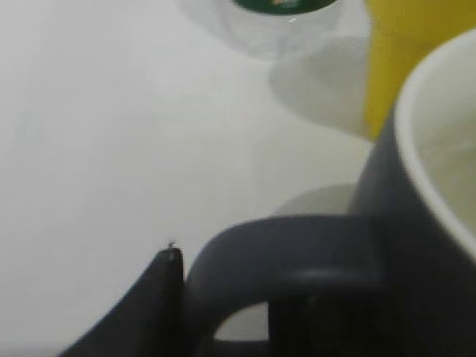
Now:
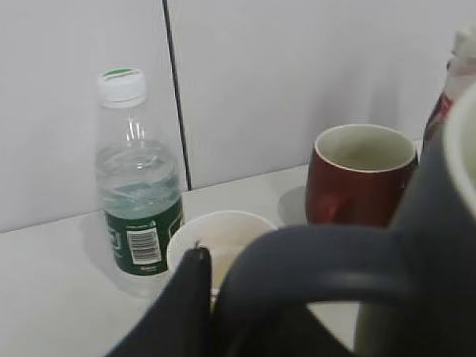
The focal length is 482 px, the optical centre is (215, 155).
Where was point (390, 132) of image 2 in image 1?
out of view
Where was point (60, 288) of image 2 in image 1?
[144, 42]
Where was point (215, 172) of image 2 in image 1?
out of view
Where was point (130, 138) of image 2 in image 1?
out of view
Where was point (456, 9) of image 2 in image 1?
out of view
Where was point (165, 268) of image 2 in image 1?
[315, 7]
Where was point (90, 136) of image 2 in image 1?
out of view
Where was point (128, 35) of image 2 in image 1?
out of view
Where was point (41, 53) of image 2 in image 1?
out of view
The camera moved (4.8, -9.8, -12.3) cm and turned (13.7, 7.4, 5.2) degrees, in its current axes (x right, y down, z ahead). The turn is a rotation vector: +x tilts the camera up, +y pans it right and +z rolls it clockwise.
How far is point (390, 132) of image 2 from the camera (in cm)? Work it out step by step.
Match in image 1: out of view, so can't triangulate
Depth ≈ 39.7 cm
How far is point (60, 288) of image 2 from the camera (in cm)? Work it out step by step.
Match in image 1: (144, 42)
Lens distortion: small
Without the rotation = (144, 42) rotated by (-13.7, -7.4, -5.2) degrees = (76, 167)
Shift in y = 167 - 288 = -121 px
Pixels from centre = 167 - 155 = 12 px
Depth = (focal length * move down - pixels from centre * move ahead) / shift = (482 * (-9.8) - 12 * (-12.3)) / (-121) = (-4723.6 - (-147.6)) / (-121) = -4576 / (-121) = 37.8 cm
